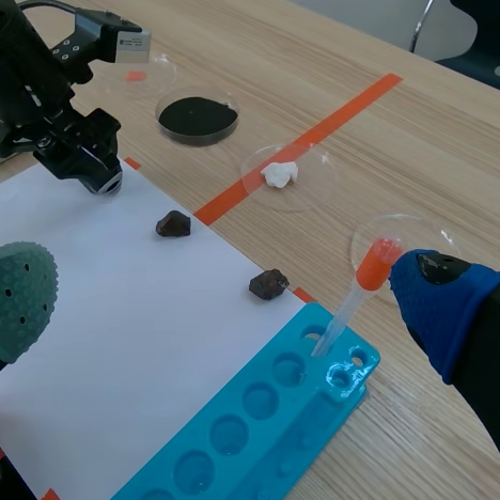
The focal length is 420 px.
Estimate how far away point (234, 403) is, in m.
0.255
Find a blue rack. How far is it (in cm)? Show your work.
Location: (267, 427)
Edges: (209, 401), (293, 486)
Apparent span = √((293 - 209)² + (486 - 401)²) = 120 px
Real span ≈ 6.8 cm
Depth = focal length · real span / apparent span = 420 · 6.8 / 120 = 23.8 cm
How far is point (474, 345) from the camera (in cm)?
8.8
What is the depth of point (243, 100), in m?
0.473
